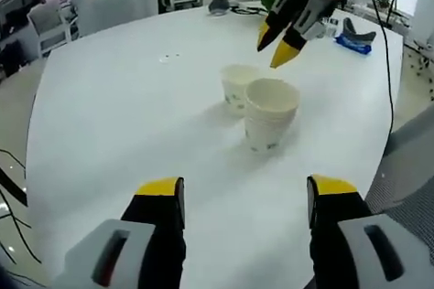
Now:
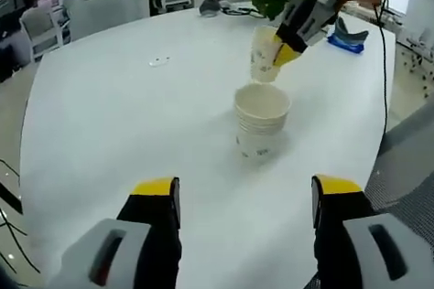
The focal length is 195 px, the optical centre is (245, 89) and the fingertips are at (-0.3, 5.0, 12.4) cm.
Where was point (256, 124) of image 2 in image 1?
[266, 117]
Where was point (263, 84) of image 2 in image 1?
[272, 79]
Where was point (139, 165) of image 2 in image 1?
[147, 161]
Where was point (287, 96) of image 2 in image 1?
[296, 90]
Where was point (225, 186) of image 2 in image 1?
[233, 181]
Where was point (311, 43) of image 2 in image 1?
[310, 37]
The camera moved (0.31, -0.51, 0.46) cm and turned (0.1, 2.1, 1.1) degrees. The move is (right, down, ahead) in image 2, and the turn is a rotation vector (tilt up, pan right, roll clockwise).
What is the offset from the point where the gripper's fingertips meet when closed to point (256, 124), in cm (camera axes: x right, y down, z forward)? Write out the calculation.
Match in image 1: (266, 117)
Lens distortion: small
Corrected for the turn = (266, 117) rotated by (-0.1, -2.1, -1.1) degrees = (259, 117)
Shift in y = 117 - 124 = -7 px, too small to triangulate
Estimated depth ~ 23.5 cm
Right of the camera = (x - centre x) * depth / focal length = (256 - 245) * 23.5 / 195 = 1.3 cm
Down from the camera = (y - centre y) * depth / focal length = (124 - 89) * 23.5 / 195 = 4.2 cm
Offset = (right, down, depth) - fingertips = (1.3, 4.2, 23.5) - (-0.3, 5.0, 12.4) = (1.6, -0.8, 11.1) cm
Between the fingers? no
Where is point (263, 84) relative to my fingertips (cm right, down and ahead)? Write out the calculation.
Match in image 1: (272, 79)
Lens distortion: small
Corrected for the turn = (272, 79) rotated by (-0.1, -2.1, -1.1) degrees = (265, 79)
Shift in y = 79 - 84 = -5 px, too small to triangulate
Estimated depth ~ 28.2 cm
Right of the camera = (x - centre x) * depth / focal length = (263 - 245) * 28.2 / 195 = 2.6 cm
Down from the camera = (y - centre y) * depth / focal length = (84 - 89) * 28.2 / 195 = -0.7 cm
Offset = (right, down, depth) - fingertips = (2.6, -0.7, 28.2) - (-0.3, 5.0, 12.4) = (2.9, -5.7, 15.8) cm
Between the fingers? no
